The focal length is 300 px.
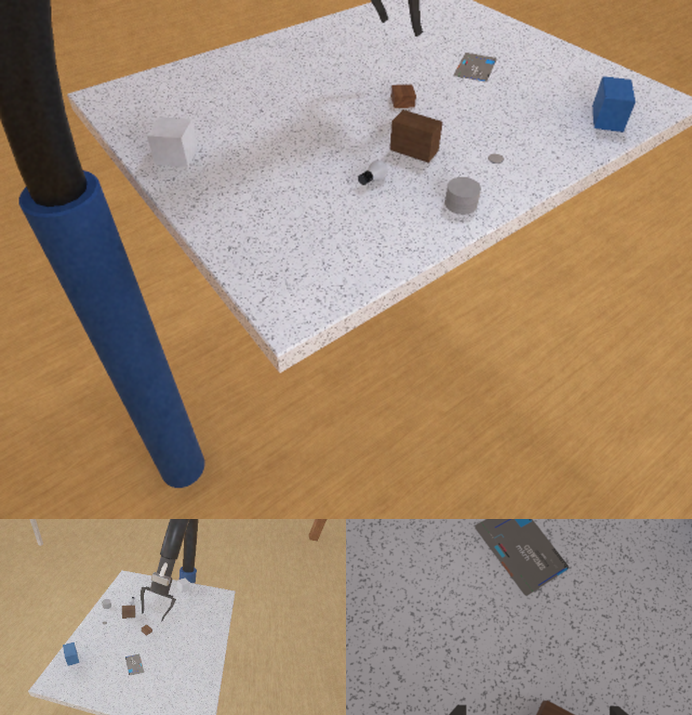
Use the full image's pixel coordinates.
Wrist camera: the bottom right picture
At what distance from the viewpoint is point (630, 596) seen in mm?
298

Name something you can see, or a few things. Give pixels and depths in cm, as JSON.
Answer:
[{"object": "card", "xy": [521, 548], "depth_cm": 29.7}]

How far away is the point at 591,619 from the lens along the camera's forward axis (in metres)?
0.286

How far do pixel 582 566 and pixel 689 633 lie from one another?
12.3cm

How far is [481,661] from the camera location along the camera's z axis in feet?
0.857

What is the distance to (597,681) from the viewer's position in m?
0.269

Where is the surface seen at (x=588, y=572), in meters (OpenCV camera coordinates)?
(0.068, -0.044, 0.300)

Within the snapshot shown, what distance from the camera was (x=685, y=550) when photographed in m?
0.323

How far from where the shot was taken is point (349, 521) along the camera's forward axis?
28.4 centimetres

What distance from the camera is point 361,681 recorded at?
24.5 centimetres

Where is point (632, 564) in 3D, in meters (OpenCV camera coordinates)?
(0.115, -0.053, 0.310)

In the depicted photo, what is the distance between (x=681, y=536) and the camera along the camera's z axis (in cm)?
32.7
